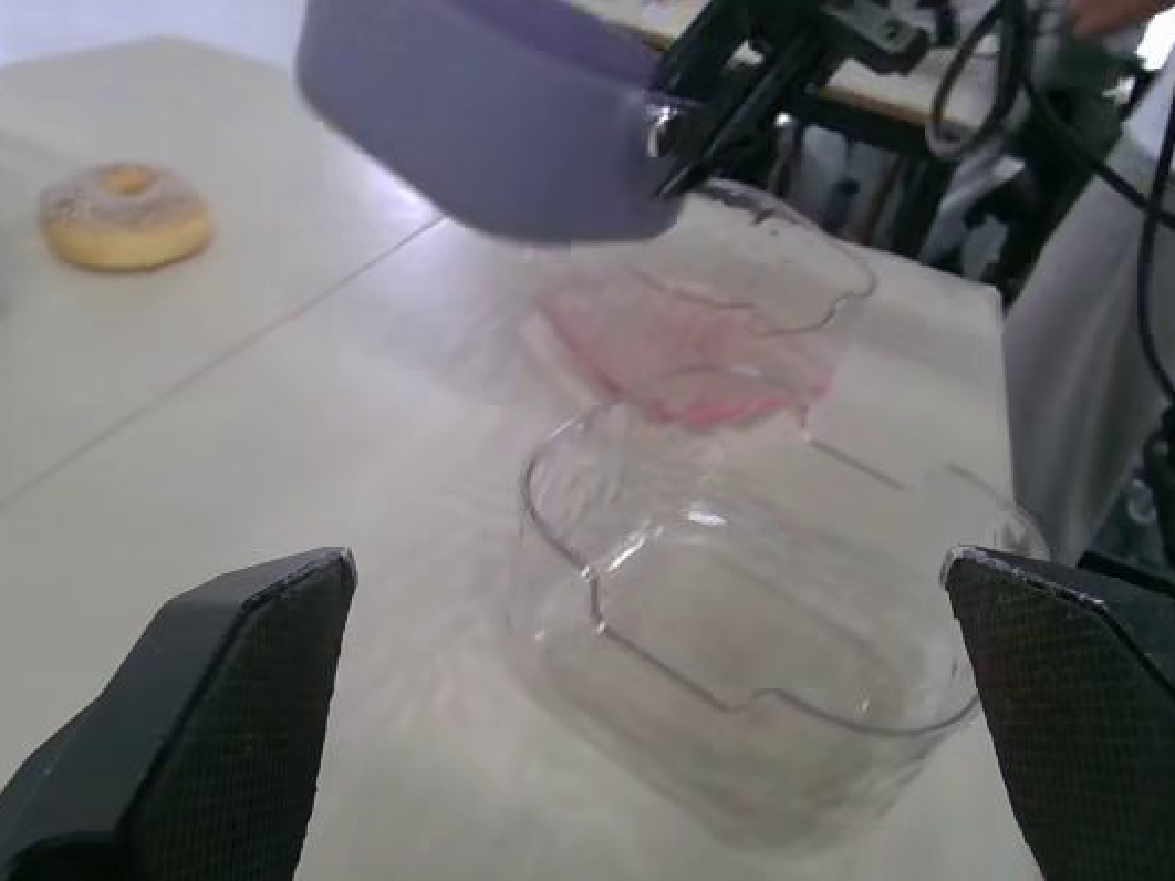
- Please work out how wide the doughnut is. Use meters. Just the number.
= 0.085
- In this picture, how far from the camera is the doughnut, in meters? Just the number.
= 0.454
